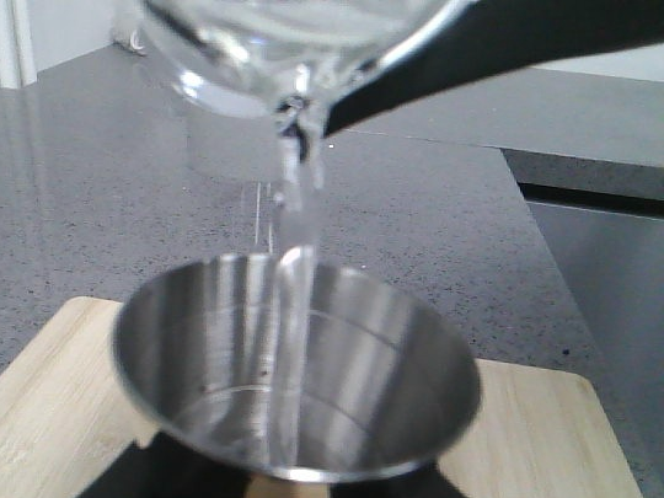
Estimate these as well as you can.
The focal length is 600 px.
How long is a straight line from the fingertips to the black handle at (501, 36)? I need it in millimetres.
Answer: 79 mm
